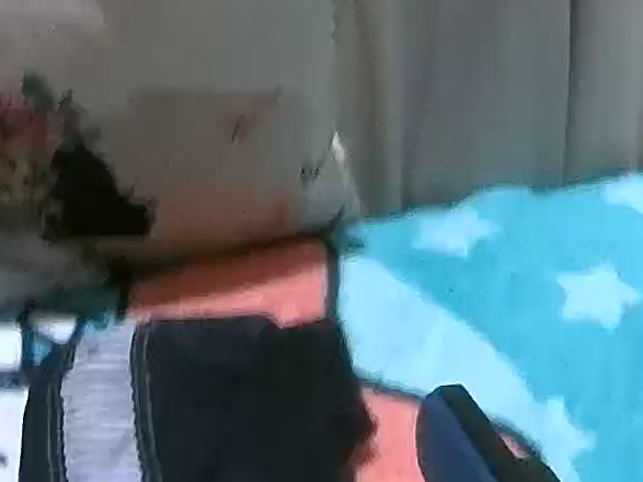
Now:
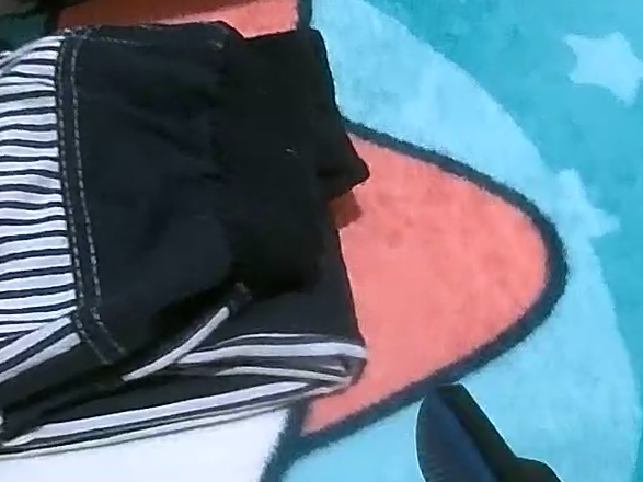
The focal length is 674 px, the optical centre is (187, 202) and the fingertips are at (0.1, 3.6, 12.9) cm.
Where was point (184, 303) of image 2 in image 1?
out of view
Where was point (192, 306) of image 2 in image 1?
out of view
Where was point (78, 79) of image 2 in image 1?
[148, 367]
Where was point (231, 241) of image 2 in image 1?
out of view
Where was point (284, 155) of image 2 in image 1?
[307, 423]
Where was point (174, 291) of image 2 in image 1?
out of view
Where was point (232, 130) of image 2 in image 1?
[267, 404]
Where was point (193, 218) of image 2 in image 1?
[238, 470]
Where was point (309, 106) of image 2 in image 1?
[327, 387]
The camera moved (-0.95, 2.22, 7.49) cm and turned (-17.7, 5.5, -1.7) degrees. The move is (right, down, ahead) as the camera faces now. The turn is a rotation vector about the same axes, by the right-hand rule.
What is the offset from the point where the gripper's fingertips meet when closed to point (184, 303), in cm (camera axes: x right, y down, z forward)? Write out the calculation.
Same point in image 1: out of view, so can't triangulate
Depth ≈ 19.9 cm
Right of the camera = (x − centre x) × depth / focal length = (184 − 187) × 19.9 / 674 = -0.1 cm
Down from the camera = (y − centre y) × depth / focal length = (303 − 202) × 19.9 / 674 = 3.0 cm
Offset = (right, down, depth) − fingertips = (-0.1, 3.0, 19.9) − (0.1, 3.6, 12.9) = (-0.2, -0.6, 7.0) cm
Would the fingertips close on that exact spot? no
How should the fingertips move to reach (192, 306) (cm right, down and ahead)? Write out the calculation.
Same point in image 1: out of view, so can't triangulate
Depth ≈ 20.2 cm
Right of the camera = (x − centre x) × depth / focal length = (192 − 187) × 20.2 / 674 = 0.1 cm
Down from the camera = (y − centre y) × depth / focal length = (306 − 202) × 20.2 / 674 = 3.1 cm
Offset = (right, down, depth) − fingertips = (0.1, 3.1, 20.2) − (0.1, 3.6, 12.9) = (0.0, -0.5, 7.3) cm
Would the fingertips close on that exact spot? no
